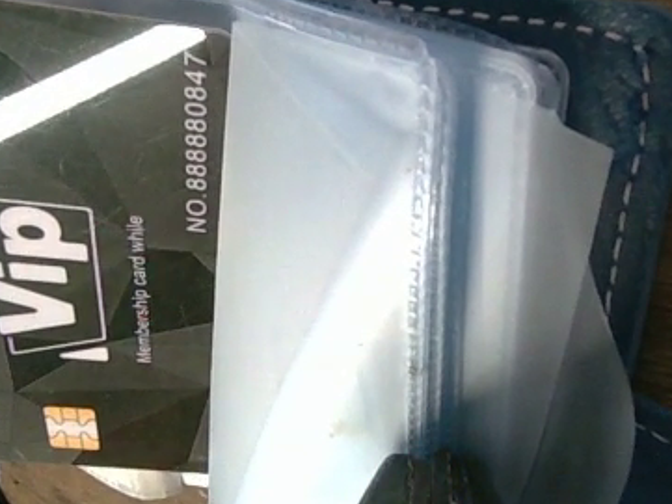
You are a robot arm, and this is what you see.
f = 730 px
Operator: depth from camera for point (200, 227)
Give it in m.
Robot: roughly 0.103m
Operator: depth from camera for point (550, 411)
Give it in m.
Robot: roughly 0.079m
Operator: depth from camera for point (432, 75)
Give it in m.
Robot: roughly 0.068m
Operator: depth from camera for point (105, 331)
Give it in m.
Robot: roughly 0.116m
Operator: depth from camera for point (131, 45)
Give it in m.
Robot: roughly 0.090m
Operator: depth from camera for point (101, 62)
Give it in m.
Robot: roughly 0.092m
